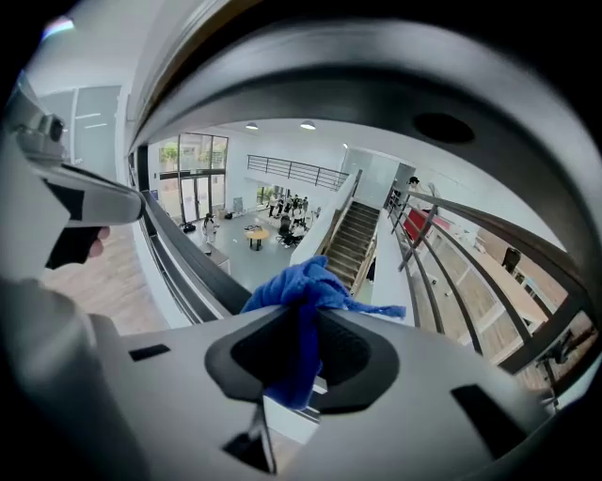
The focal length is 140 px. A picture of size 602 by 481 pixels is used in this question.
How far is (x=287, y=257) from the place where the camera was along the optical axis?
6.02m

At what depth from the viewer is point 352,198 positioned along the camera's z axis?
5.64 metres

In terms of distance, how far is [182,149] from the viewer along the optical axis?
460.5 cm

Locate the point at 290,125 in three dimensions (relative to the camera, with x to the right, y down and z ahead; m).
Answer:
(-0.568, -5.076, 5.511)

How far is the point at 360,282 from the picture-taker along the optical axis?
10.889 feet

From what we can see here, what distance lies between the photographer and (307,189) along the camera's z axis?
6.55m

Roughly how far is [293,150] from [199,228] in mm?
6195

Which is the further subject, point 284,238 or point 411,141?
point 284,238

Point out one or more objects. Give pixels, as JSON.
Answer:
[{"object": "cloth", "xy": [301, 287]}]

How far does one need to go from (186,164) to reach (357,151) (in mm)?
8413

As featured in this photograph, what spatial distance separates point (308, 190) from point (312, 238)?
399.6 centimetres

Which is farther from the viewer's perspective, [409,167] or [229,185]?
[229,185]

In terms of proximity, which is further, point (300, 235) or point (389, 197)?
point (300, 235)

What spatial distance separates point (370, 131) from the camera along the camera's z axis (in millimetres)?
4389

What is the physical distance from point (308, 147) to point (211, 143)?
493.3 cm

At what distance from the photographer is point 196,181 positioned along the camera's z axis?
585.7 cm

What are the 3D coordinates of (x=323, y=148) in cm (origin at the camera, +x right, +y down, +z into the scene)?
(96.1, -408.8, 599.4)

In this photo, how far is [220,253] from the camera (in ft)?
13.59
